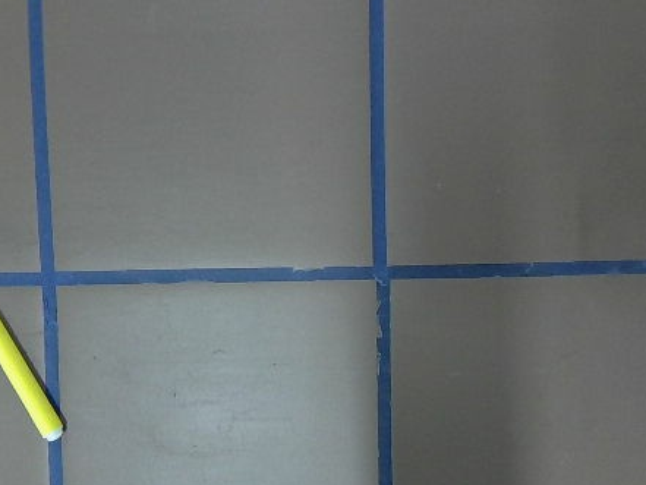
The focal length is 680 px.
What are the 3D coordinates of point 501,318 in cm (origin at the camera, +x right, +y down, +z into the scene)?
(12.8, 5.5, 48.4)

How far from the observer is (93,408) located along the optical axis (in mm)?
493

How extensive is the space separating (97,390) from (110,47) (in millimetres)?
247

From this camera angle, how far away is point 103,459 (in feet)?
1.616

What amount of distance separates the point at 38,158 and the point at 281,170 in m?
0.175

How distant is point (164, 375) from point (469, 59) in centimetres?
31.4

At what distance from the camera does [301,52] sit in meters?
0.490

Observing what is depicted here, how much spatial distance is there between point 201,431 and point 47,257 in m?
0.169

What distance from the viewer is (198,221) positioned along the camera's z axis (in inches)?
19.36

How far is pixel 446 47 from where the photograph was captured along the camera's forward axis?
1.595ft

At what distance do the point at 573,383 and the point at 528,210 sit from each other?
5.07 inches

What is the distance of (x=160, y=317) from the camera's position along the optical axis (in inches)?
19.36

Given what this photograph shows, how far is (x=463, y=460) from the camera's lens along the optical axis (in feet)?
1.590

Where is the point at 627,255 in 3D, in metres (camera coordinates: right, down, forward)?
(0.217, 0.009, 0.481)

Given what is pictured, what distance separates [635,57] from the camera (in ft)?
1.580

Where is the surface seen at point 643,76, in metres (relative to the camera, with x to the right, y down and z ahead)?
(0.225, -0.116, 0.481)

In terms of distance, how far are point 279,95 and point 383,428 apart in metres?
0.250

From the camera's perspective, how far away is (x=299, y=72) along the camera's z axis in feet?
1.607
